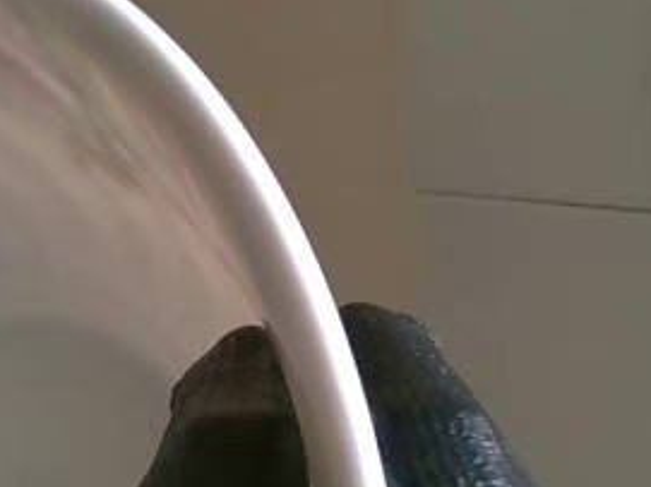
distance camera the point at column 200, row 169
Use inches. No need to be exact. 3
Quick sanity check: the point at column 460, row 466 more than 5.1 inches out from the camera? No
Please compute the straight-line distance between the point at column 460, row 466 and the point at column 200, row 169. Use inches. No need to be exact. 1
Identify the one closer to the camera: the point at column 32, row 370 or the point at column 205, row 449. point at column 205, row 449
Which sits closer to the camera, the point at column 214, row 442 or the point at column 618, row 272, in this frame? point at column 214, row 442
Guess how far the point at column 25, row 101 is from the lens. Use inches. No need to be exact. 4
how far apart the point at column 618, row 272 and the point at column 25, row 101
Use inches. No need to be exact. 15
